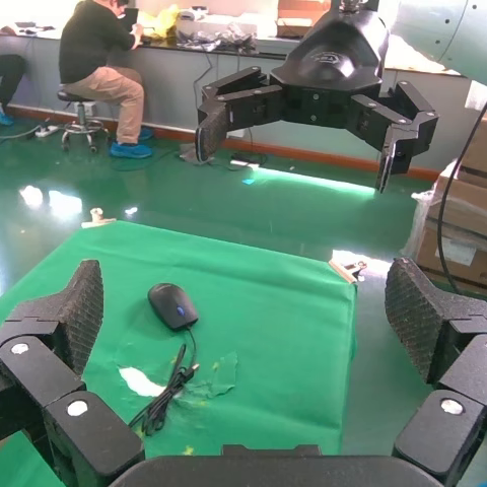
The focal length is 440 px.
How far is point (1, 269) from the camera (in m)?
2.166
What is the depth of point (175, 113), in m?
3.488
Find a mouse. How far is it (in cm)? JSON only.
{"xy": [170, 301], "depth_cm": 72.2}
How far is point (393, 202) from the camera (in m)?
2.831
